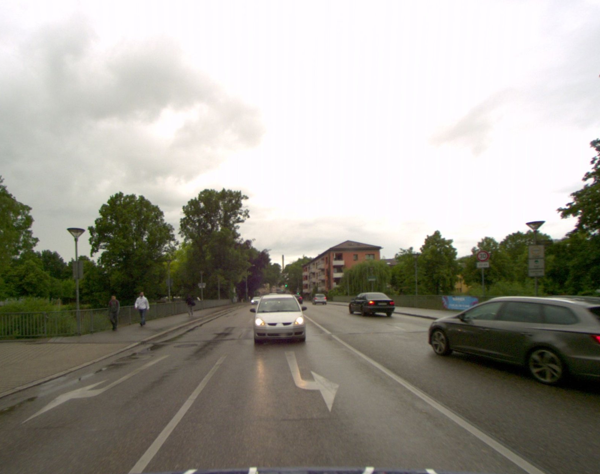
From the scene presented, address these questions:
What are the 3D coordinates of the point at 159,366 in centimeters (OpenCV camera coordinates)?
(-345, 313, 764)

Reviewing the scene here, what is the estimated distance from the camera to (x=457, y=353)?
760 cm

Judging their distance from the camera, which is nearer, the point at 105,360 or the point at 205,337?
the point at 105,360

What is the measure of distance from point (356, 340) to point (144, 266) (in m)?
52.3

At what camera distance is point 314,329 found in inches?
586

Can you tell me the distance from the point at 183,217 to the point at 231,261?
11618 millimetres

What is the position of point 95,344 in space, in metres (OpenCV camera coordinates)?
(-7.21, 3.68, 10.84)

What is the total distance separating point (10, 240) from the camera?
2057 cm

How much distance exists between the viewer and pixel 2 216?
2043 cm

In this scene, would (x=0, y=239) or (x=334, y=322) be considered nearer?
(x=334, y=322)

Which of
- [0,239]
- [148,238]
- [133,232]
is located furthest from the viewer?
[148,238]

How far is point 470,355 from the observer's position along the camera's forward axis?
24.1 ft

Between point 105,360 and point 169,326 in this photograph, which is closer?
point 105,360

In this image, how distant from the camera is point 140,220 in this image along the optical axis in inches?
2264

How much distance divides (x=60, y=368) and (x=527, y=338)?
9850 millimetres

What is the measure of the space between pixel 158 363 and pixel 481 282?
247 ft

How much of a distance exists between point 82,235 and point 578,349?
1530cm

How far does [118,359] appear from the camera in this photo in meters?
8.81

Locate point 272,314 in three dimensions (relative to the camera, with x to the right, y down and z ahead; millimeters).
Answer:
(-1005, 2667, 11608)

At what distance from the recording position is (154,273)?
2141 inches

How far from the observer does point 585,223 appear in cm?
2171

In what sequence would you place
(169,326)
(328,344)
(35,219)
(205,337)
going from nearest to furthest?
(328,344), (205,337), (169,326), (35,219)

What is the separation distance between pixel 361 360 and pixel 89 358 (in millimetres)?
7385
